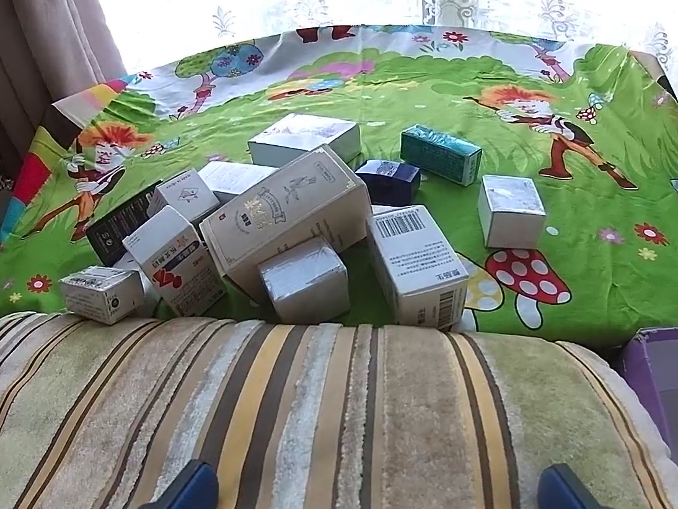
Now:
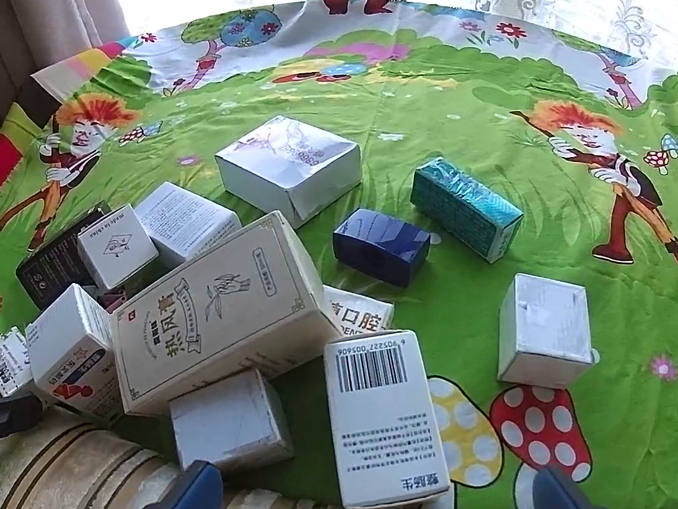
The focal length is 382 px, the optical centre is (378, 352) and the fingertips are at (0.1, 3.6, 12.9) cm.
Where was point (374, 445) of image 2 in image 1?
[412, 260]
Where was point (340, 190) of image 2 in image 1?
[348, 156]
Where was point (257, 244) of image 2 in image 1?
[316, 160]
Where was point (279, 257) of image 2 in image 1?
[333, 164]
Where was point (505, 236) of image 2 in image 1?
[472, 163]
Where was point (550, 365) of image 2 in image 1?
[517, 222]
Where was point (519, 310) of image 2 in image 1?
[488, 193]
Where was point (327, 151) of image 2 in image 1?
[336, 128]
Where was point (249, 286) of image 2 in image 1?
[315, 180]
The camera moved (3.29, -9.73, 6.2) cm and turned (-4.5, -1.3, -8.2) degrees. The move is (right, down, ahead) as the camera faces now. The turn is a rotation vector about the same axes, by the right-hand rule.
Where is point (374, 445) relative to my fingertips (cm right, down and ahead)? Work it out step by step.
Match in image 1: (412, 260)
Lens distortion: small
Corrected for the turn = (412, 260) rotated by (4.5, 1.3, 8.2) degrees = (437, 234)
Disparity in y = 234 - 445 = -211 px
Pixels from centre = 234 - 352 = -118 px
Depth = (focal length * move down - pixels from centre * move ahead) / disparity = (382 * (-9.73) - (-118) * 6.2) / (-211) = (-3716.86 - (-731.6)) / (-211) = -2985.26 / (-211) = 14.1 cm
Right of the camera = (x - centre x) * depth / focal length = (374 - 378) * 14.1 / 382 = -0.1 cm
Down from the camera = (y - centre y) * depth / focal length = (445 - 352) * 14.1 / 382 = 3.4 cm
From the fingertips = (right, down, depth) - fingertips = (-0.1, 3.4, 14.1) - (0.1, 3.6, 12.9) = (-0.2, -0.2, 1.2) cm
Between the fingers? maybe
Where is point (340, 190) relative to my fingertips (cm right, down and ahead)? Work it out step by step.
Match in image 1: (348, 156)
Lens distortion: too large to triangulate
Depth ~ 24.5 cm
Right of the camera ~ -2.6 cm
Down from the camera ~ -11.1 cm
From the fingertips = (right, down, depth) - fingertips = (-2.6, -11.1, 24.5) - (0.1, 3.6, 12.9) = (-2.7, -14.7, 11.6) cm
Between the fingers? no
